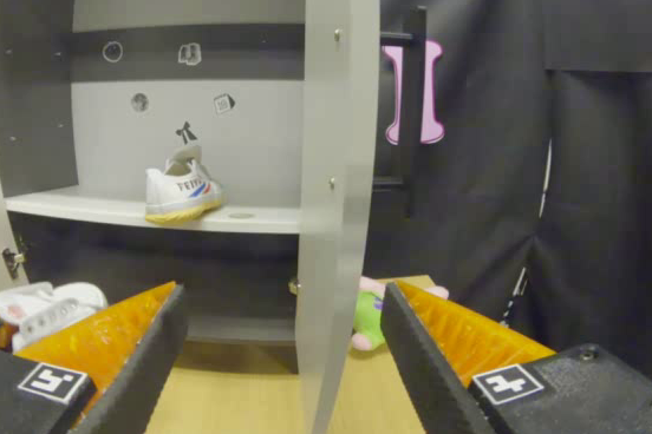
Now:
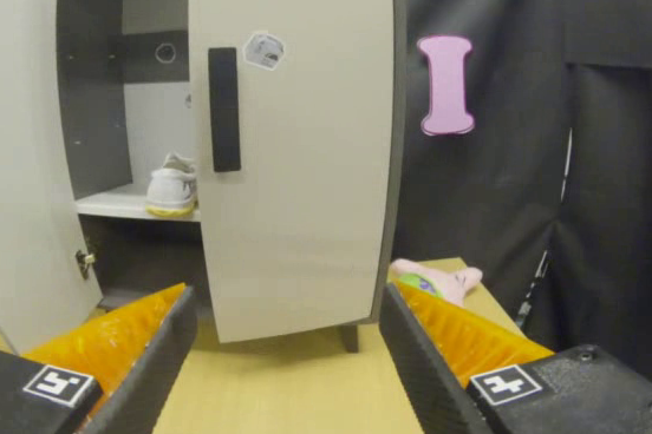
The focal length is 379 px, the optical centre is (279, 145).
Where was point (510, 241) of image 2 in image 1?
[484, 258]
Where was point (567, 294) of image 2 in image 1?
[546, 312]
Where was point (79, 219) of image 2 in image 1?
[10, 218]
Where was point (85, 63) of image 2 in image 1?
[28, 59]
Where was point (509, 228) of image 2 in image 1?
[483, 244]
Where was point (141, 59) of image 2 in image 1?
[88, 57]
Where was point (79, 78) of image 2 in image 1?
[23, 75]
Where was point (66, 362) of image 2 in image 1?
on the gripper
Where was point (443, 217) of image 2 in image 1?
[410, 233]
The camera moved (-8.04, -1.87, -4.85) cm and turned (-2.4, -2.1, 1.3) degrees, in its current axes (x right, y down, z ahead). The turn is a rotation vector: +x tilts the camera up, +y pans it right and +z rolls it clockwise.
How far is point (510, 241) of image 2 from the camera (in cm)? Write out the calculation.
Match in image 1: (484, 258)
Lens distortion: too large to triangulate
Depth ~ 107.5 cm
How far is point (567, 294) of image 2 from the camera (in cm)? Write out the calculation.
Match in image 1: (546, 312)
Lens distortion: too large to triangulate
Depth ~ 92.9 cm
